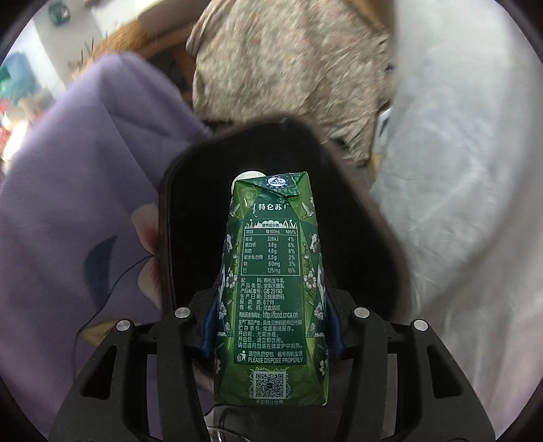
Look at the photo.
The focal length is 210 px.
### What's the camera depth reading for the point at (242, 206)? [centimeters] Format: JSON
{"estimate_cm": 10}

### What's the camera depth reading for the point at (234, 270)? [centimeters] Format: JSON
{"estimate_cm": 8}

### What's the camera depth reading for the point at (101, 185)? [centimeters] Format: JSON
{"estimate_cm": 11}

